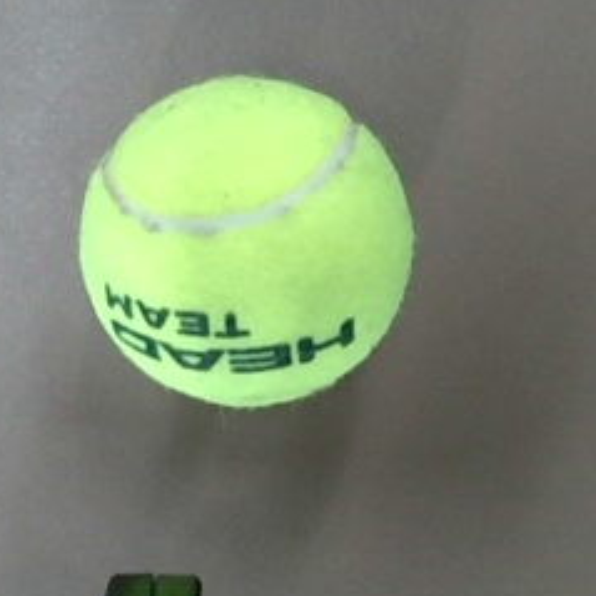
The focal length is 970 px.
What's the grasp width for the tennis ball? Around 6.3 centimetres, I'd say.
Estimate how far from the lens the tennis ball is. The tennis ball sits about 17.0 centimetres away.
